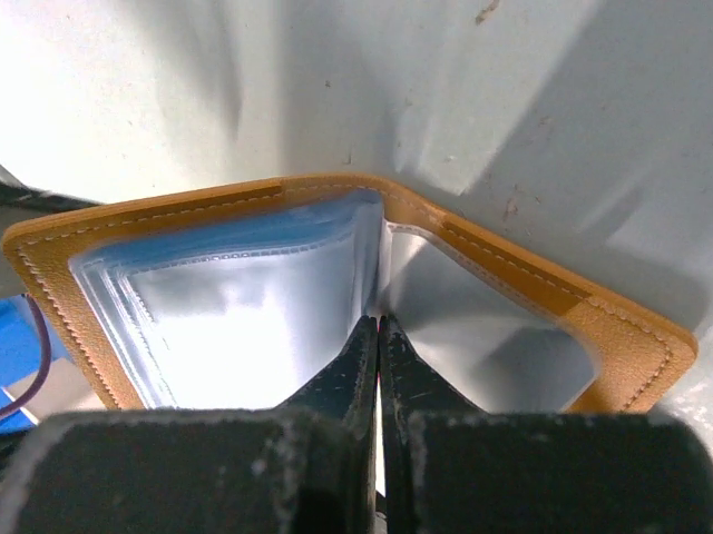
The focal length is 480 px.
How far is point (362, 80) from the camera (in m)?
0.105
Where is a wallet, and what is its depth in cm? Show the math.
Position in the image: (205, 288)
Edges: (27, 288), (619, 295)
Size in pixels = sqrt((619 - 27)^2 + (295 - 288)^2) = 592 px
True size ≈ 12.7 cm
Distance from the camera = focal length * true size / size in pixels = 480 * 12.7 / 592 = 10.3 cm
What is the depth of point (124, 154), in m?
0.189
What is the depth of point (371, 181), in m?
0.116
